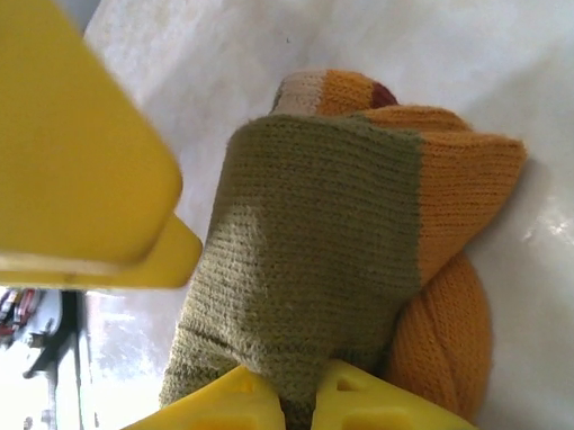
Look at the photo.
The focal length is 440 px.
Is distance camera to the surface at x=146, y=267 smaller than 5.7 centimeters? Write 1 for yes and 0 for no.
0
